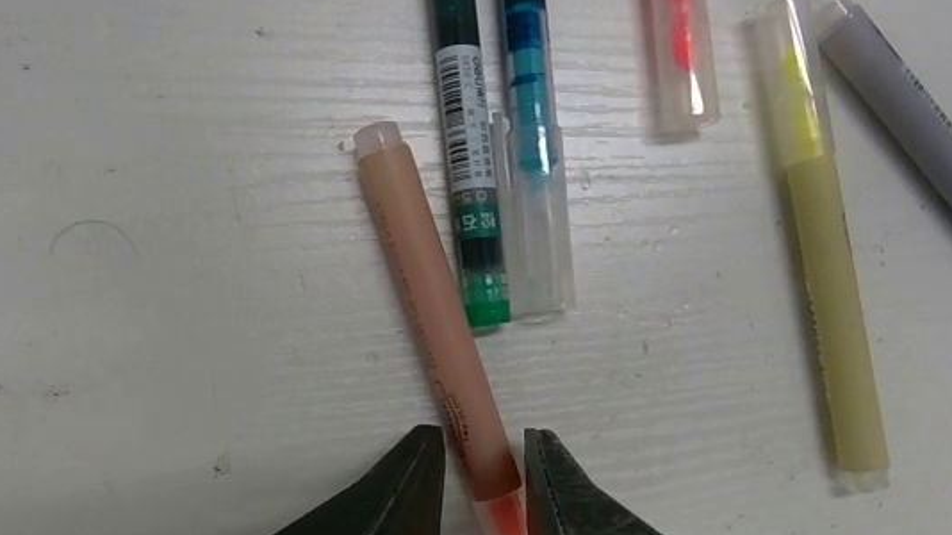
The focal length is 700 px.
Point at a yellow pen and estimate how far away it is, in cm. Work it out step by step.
Location: (794, 95)
Endpoints: (800, 246), (847, 238)
Size in pixels = sqrt((847 - 800)**2 + (246 - 238)**2) = 48 px
Real size ~ 1.1 cm
Depth = focal length * real size / size in pixels = 700 * 1.1 / 48 = 16.0 cm
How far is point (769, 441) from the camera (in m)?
0.170
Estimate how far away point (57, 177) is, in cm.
13.8
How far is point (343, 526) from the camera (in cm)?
9.0
